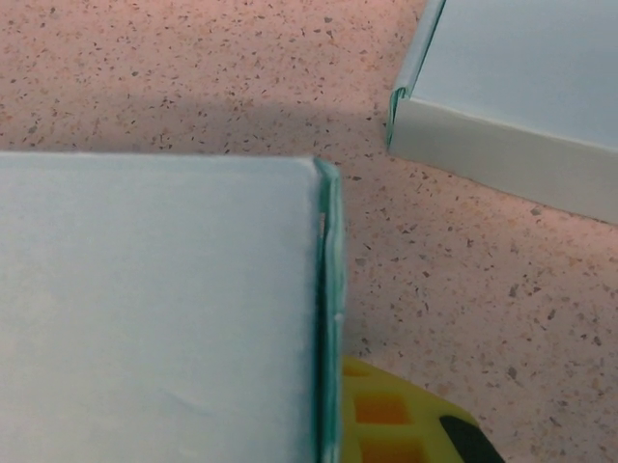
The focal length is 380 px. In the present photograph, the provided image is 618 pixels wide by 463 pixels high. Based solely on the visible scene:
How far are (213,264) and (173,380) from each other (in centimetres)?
1.8

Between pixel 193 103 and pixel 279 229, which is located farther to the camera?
pixel 193 103

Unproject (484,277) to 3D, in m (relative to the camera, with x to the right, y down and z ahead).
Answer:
(0.072, 0.017, 0.155)

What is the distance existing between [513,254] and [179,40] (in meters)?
0.205

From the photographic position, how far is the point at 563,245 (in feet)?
0.509

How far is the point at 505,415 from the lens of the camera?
0.139 metres

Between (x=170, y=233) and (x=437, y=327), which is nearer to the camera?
(x=170, y=233)

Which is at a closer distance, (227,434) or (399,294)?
(227,434)

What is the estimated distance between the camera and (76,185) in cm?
6.7

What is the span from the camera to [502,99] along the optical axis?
0.435 ft

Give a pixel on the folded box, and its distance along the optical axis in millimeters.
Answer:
(521,96), 132 millimeters

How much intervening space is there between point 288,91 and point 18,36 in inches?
6.84

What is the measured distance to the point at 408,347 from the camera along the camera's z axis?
0.492 ft

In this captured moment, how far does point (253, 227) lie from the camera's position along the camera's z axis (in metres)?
0.064

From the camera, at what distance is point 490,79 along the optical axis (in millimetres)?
135

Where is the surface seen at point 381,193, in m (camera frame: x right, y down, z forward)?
(0.032, -0.019, 0.171)

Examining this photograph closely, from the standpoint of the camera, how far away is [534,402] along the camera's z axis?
13.9 centimetres

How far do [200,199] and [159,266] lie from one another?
1.3 centimetres
